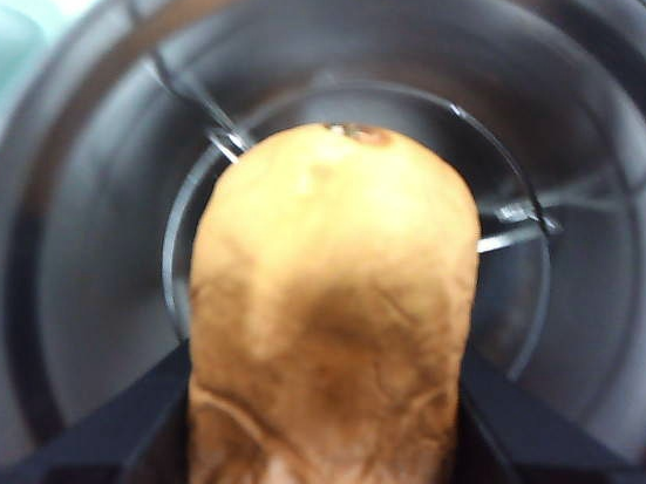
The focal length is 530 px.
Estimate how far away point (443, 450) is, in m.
0.078
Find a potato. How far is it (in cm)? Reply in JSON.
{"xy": [333, 297], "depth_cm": 7.4}
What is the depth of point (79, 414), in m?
0.118
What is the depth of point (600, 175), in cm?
14.4
